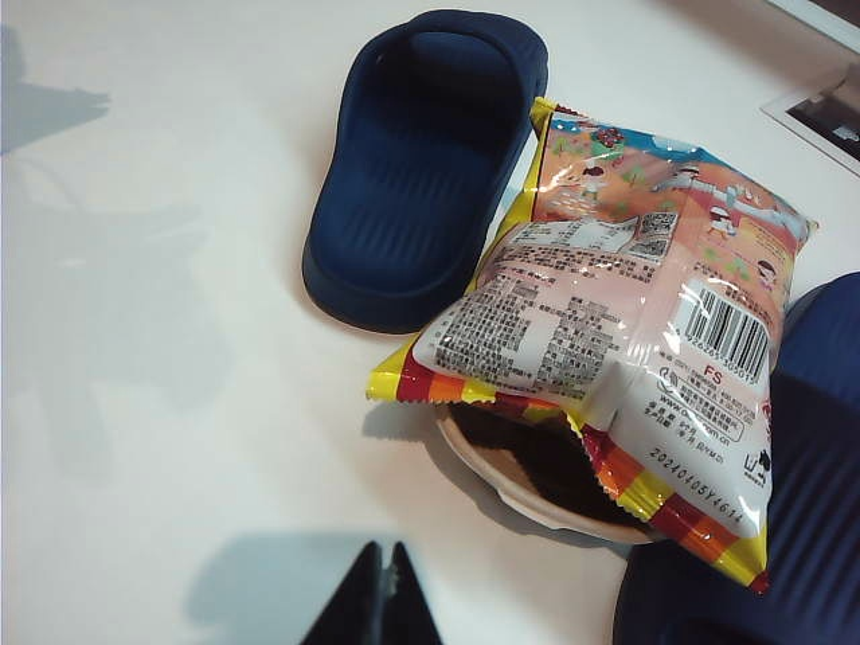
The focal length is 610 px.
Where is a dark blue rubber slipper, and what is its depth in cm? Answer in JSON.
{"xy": [440, 90], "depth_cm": 38.3}
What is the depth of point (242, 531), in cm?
24.4
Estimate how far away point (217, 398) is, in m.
0.277
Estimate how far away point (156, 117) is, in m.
0.384
